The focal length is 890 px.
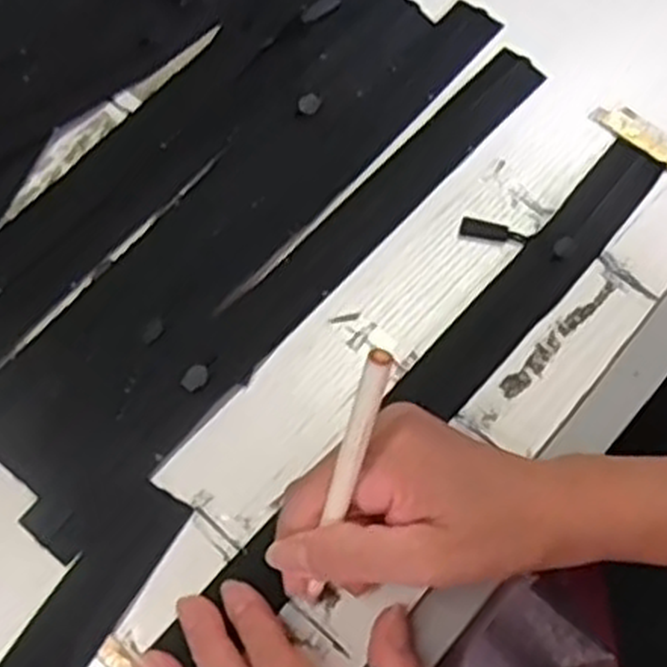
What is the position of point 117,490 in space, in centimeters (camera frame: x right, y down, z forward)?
(-9.8, 7.1, 39.7)

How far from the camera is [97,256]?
1.459ft

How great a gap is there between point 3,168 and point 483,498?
0.295m

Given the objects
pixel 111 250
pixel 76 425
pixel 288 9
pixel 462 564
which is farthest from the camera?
pixel 288 9

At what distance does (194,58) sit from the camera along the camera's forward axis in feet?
1.612

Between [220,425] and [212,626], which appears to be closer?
[212,626]

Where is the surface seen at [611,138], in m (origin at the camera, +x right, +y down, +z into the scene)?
(0.145, -0.102, 0.479)

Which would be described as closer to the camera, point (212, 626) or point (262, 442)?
point (212, 626)

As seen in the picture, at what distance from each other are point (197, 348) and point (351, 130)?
14.6 centimetres

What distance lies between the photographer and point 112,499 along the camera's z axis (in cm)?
39.5

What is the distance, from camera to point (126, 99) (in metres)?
0.482

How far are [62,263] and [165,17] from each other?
0.147 metres

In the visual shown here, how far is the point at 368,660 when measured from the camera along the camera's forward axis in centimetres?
37.1

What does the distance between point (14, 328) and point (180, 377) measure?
0.088 meters

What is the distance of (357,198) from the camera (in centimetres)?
46.5

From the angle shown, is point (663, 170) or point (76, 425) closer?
point (76, 425)

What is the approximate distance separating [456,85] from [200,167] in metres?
0.147

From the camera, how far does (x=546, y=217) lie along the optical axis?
0.462 metres

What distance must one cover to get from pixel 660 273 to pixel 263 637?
26.3 centimetres

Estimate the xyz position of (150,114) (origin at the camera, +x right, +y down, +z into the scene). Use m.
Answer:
(-0.099, -0.118, 0.480)

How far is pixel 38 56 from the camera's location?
0.453 metres

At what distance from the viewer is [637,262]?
0.454 m

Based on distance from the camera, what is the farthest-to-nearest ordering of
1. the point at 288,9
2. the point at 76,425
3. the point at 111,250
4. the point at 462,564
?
1. the point at 288,9
2. the point at 111,250
3. the point at 76,425
4. the point at 462,564
